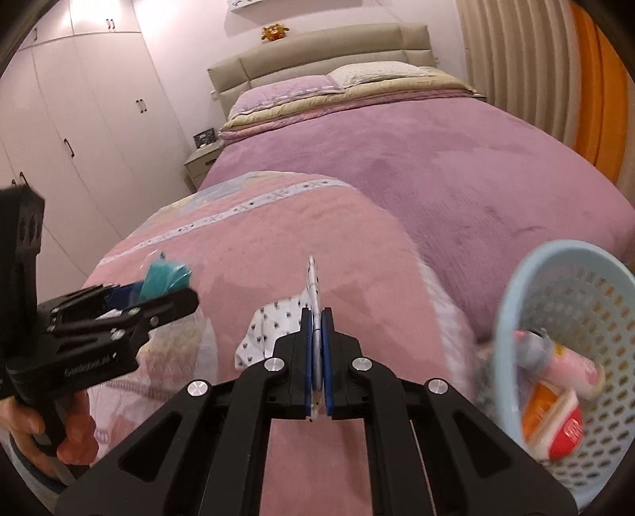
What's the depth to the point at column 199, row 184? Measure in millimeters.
1906 millimeters
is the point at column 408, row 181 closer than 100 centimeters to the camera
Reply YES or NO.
YES
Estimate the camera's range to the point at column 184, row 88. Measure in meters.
1.564 meters
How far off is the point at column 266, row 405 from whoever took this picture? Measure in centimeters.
6.6 centimeters
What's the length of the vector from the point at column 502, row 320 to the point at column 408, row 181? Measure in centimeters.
50.9 centimeters
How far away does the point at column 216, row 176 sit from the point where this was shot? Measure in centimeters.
97.2 centimeters
